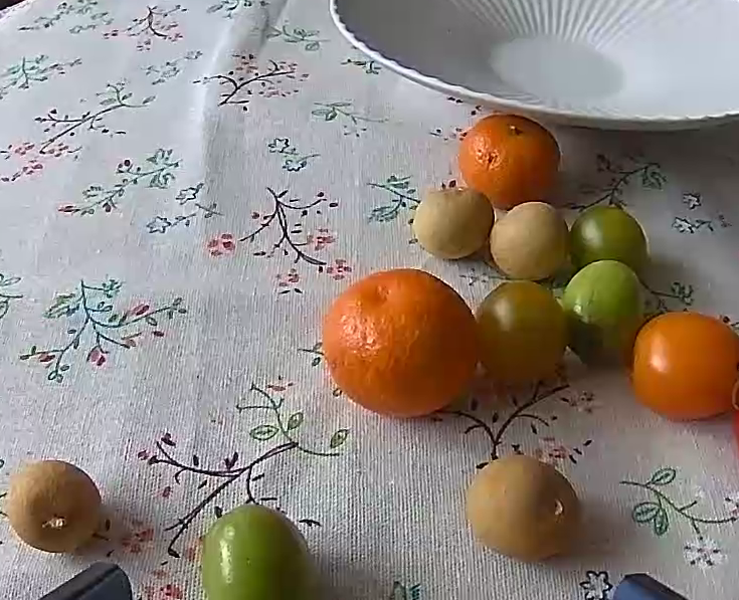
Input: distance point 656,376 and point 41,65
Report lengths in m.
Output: 0.356 meters.
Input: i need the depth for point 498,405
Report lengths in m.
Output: 0.218 meters.
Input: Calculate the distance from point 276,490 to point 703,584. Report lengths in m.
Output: 0.119 meters.
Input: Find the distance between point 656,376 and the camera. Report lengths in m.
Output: 0.203 meters.
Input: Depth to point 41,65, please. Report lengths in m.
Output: 0.381 meters.
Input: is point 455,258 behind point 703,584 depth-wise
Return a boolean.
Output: True
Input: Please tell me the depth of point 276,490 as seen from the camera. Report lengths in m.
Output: 0.198 meters.
